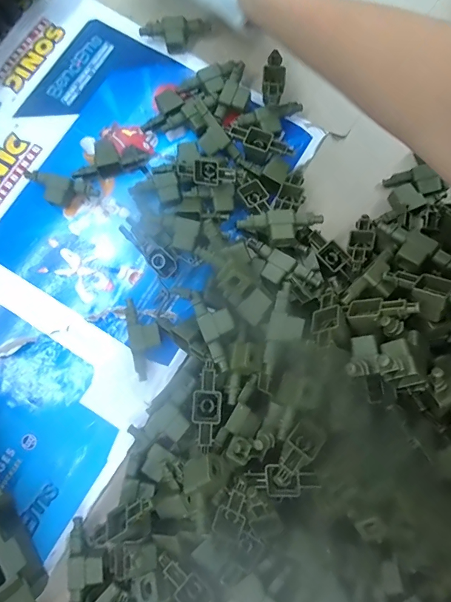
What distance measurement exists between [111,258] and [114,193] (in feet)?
0.202

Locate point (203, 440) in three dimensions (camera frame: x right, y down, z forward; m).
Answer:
(-0.016, 0.100, 0.280)

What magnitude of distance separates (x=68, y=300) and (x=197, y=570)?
9.31 inches

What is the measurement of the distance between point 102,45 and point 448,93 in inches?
12.95

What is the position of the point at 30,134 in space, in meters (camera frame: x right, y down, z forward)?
(-0.188, -0.160, 0.376)

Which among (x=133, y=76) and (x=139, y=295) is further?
(x=133, y=76)

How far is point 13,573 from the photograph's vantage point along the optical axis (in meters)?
0.252

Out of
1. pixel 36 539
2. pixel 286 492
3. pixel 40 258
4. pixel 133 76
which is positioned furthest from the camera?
pixel 133 76

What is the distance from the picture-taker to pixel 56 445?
325 millimetres

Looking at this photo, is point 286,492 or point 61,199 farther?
point 61,199

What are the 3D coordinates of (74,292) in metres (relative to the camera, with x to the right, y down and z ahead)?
(-0.133, -0.007, 0.347)

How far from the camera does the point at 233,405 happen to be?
0.288 metres

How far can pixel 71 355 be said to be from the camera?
33.6 cm

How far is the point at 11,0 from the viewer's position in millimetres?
373

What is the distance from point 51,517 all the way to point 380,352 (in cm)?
28.2

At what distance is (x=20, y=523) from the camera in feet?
1.002

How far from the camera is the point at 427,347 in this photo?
27.5 centimetres

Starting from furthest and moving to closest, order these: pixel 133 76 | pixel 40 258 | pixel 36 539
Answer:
pixel 133 76
pixel 40 258
pixel 36 539

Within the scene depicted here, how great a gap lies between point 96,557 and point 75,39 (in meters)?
0.469

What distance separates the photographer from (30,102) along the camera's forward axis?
1.252 ft

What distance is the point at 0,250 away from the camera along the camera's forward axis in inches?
13.94

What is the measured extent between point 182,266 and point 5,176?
0.197 meters

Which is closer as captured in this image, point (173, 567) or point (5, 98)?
point (173, 567)
